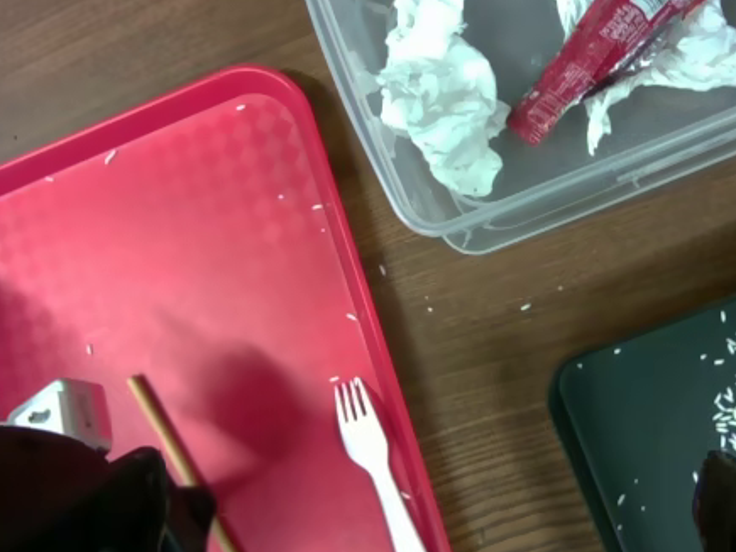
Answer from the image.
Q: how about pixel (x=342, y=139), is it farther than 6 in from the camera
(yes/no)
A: Yes
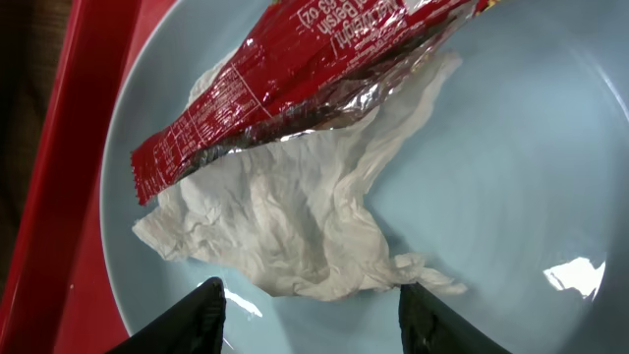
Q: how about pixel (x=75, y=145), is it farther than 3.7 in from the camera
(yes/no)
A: Yes
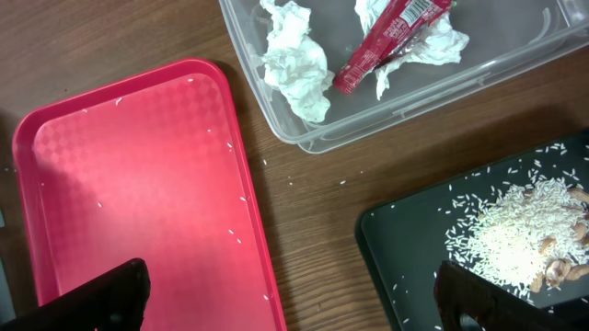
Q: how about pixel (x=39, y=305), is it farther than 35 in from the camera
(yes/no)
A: No
